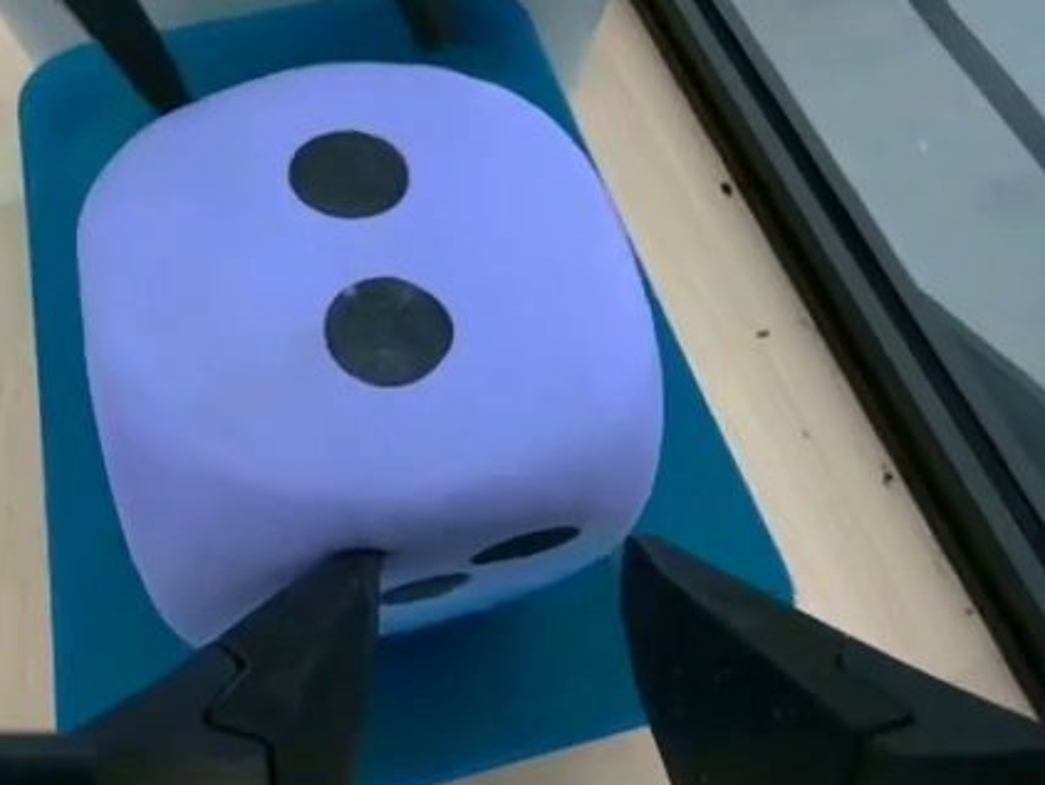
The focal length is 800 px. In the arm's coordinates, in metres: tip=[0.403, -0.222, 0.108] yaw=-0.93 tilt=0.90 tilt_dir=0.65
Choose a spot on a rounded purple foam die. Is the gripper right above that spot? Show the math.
Rounded purple foam die: at (372, 330)
Spot straight below the gripper: (494, 566)
Gap right in the image ≈ -0.015 m
Gap up in the image ≈ 0.023 m
Image right, in the arm's axes = (cos(yaw), sin(yaw)) = (cos(-0.93), sin(-0.93)) = (0.598, -0.802)
Image up, in the arm's axes = (-sin(yaw), cos(yaw)) = (0.802, 0.598)
Move = gap right × image right + gap up × image up = -0.015 × (0.598, -0.802) + 0.023 × (0.802, 0.598) = (0.009, 0.026) m
Goal = tip + move = (0.403, -0.222) + (0.009, 0.026) = (0.412, -0.196) m
Distance to move = √(0.009² + 0.026²) = 0.028 m
Lined up (within 0.02 m)? 0.028 ≥ 0.02, so no
